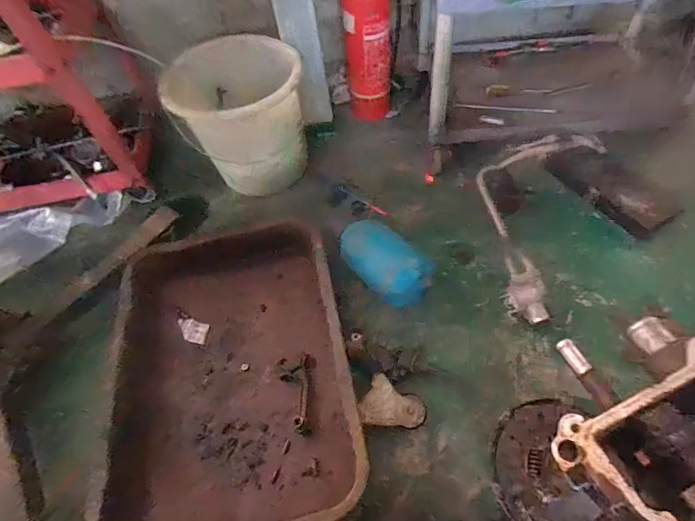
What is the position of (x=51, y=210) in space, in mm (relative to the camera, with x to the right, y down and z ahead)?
(-714, -122, 1029)

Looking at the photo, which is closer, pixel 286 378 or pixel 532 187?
pixel 286 378

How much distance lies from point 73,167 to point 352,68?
77.7 cm

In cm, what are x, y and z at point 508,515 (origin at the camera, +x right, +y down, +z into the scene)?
(26.6, 41.8, 63.1)

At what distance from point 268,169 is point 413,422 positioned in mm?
699

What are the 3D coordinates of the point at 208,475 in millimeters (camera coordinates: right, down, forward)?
(-247, 388, 738)

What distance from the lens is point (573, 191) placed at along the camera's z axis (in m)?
0.98

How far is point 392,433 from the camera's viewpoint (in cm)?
71.8

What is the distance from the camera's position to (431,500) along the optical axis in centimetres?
67.7

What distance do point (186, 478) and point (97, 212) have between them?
71.4cm

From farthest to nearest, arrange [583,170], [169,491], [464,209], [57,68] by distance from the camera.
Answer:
[464,209] → [583,170] → [57,68] → [169,491]

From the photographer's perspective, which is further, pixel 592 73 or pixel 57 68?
pixel 592 73

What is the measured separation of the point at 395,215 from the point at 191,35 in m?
0.85

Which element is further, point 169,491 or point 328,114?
point 328,114

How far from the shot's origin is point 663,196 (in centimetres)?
98.2

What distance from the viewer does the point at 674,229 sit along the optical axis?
88.9 centimetres

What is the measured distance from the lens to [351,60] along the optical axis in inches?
44.68

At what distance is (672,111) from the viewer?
94.7cm

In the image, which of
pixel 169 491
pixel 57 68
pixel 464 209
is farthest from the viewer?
pixel 464 209

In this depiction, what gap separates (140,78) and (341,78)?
1.909 feet

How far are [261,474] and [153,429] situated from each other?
0.737 feet

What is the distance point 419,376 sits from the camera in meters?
0.78

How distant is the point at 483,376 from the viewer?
758 mm
